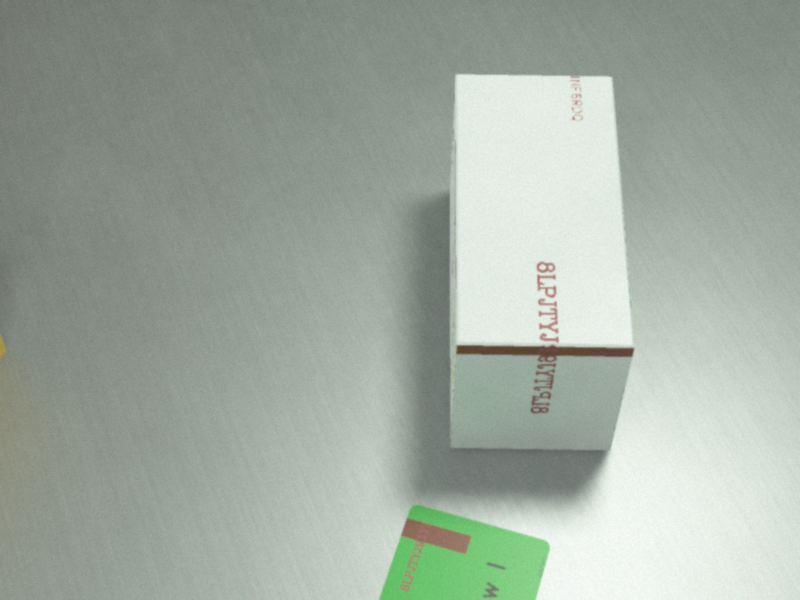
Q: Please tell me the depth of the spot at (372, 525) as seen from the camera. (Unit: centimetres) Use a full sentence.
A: The depth of the spot at (372, 525) is 57.3 cm.
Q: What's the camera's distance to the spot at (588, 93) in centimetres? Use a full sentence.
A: The spot at (588, 93) appears at a camera distance of 59.7 cm.
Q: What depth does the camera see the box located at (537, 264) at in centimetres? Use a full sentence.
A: Relative to the camera, the box located at (537, 264) sits at a depth of 55.1 cm.
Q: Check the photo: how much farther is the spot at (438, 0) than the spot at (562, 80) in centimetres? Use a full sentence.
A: The spot at (438, 0) is more remote from the camera than the spot at (562, 80) by 12.9 cm.
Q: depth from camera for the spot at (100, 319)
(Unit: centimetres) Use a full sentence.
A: The photo places the spot at (100, 319) at a depth of 62.5 cm.
